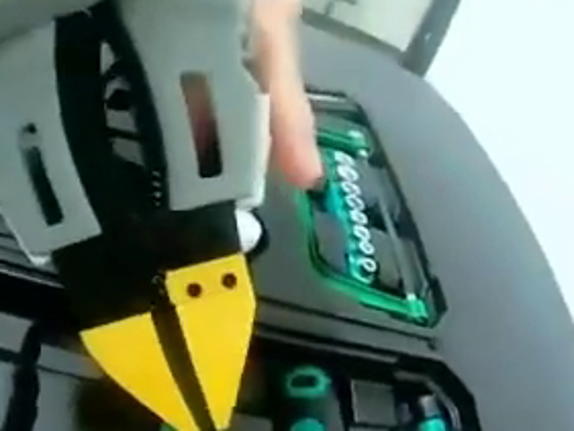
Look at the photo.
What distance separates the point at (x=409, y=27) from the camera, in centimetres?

86.6 cm.

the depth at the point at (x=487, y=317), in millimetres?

The camera is 272 mm from the point at (x=487, y=317).

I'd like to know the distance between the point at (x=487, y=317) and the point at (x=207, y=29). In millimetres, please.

Just about 260 mm.

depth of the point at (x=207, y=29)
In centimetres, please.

Around 9.7 cm.

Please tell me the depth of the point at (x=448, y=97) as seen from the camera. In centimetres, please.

I'd estimate 75.9 cm.

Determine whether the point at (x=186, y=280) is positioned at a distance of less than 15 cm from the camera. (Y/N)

Y

